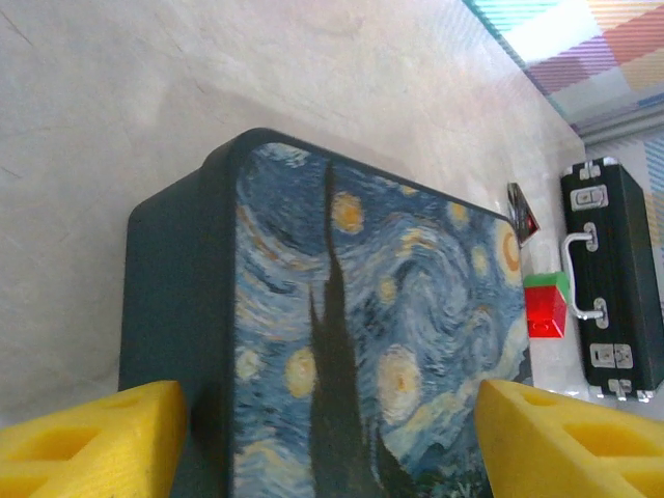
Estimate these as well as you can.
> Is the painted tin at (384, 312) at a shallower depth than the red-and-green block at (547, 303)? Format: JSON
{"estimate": true}
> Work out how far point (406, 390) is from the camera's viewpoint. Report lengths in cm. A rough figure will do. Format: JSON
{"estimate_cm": 13}
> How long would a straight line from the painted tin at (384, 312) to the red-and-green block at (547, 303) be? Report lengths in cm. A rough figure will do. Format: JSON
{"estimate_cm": 32}
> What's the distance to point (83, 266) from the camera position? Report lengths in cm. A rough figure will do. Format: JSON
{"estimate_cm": 14}
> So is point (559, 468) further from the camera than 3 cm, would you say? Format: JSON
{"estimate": true}
